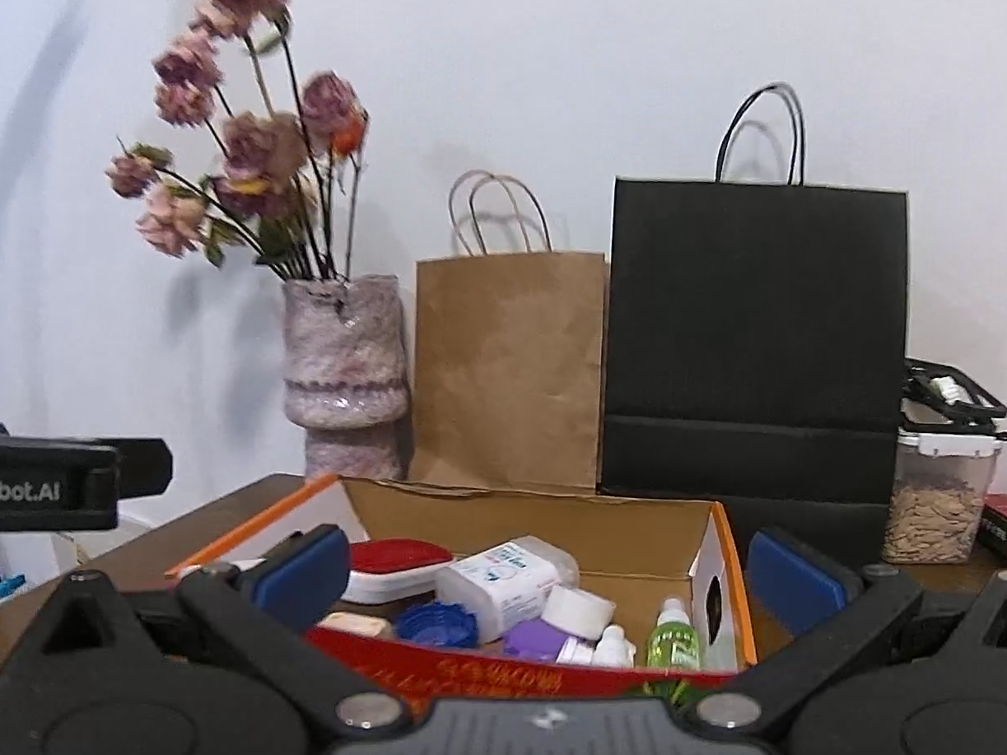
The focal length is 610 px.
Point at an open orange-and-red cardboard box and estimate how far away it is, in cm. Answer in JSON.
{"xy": [732, 558], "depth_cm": 36.0}
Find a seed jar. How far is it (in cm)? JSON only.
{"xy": [938, 501], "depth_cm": 45.7}
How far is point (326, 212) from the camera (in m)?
0.52
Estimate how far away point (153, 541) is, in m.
0.49
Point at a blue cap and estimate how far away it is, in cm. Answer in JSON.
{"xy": [440, 624], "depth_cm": 36.0}
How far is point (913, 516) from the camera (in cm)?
46.5
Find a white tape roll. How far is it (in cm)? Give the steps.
Position in the image: (580, 612)
Endpoints: (547, 601), (609, 625)
Apparent span = √((609 − 547)² + (625 − 601)²) = 66 px
True span ≈ 4.2 cm
Depth = focal length × true span / apparent span = 610 × 4.2 / 66 = 38.8 cm
